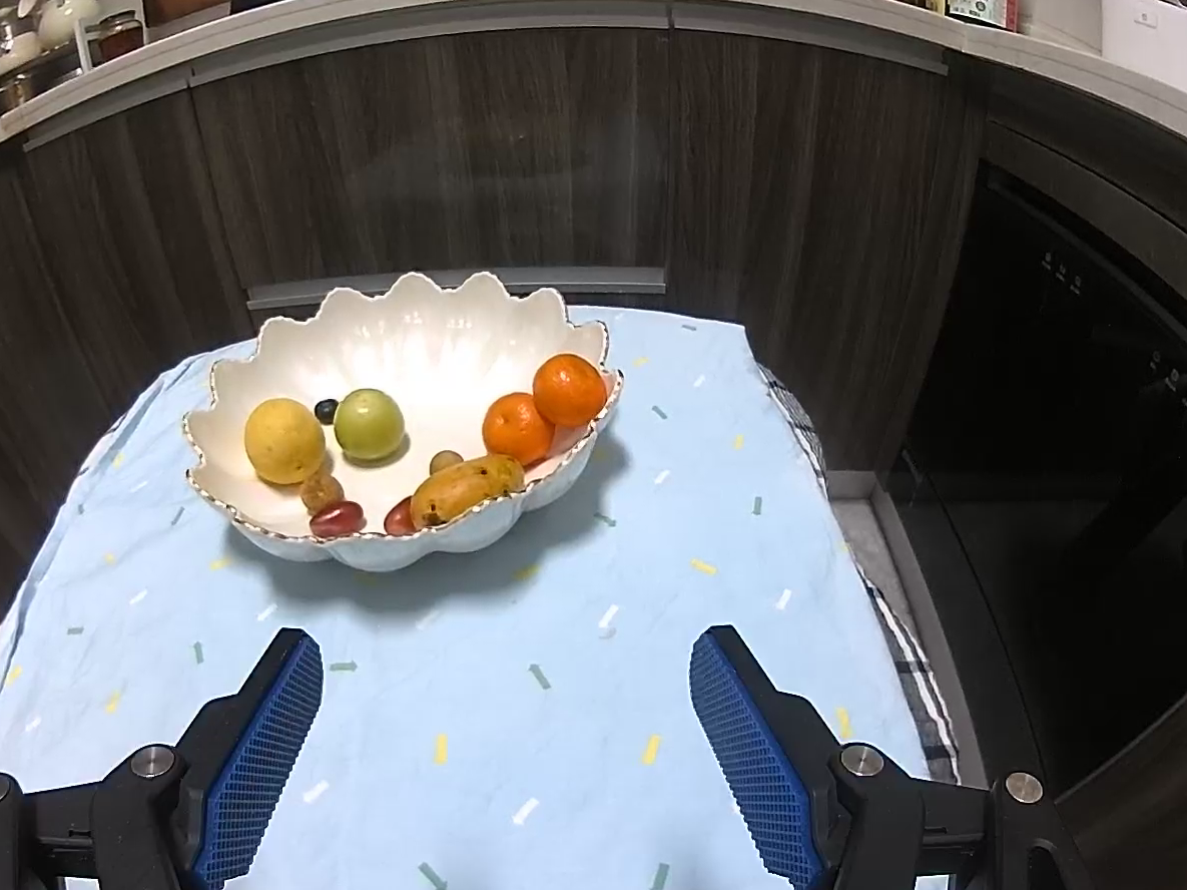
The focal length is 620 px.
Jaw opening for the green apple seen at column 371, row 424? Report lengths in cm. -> Roughly 4.7 centimeters.
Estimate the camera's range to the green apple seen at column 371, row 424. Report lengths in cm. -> Approximately 39.4 centimeters.
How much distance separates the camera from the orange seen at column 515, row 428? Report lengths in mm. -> Looks like 377 millimeters.
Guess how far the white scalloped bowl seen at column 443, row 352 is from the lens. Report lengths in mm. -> Roughly 481 millimeters from the viewpoint.
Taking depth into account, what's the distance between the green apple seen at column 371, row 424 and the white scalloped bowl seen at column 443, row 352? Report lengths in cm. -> Around 11.4 centimeters, point to point.
